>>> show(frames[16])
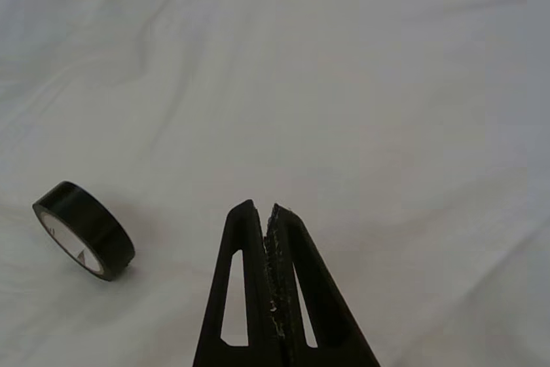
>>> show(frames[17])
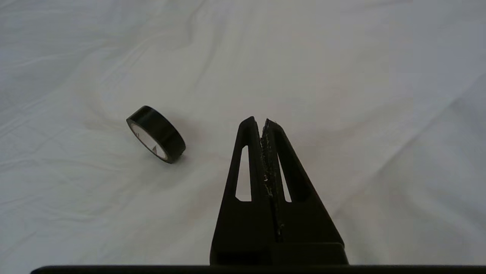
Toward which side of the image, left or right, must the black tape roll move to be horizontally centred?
Right
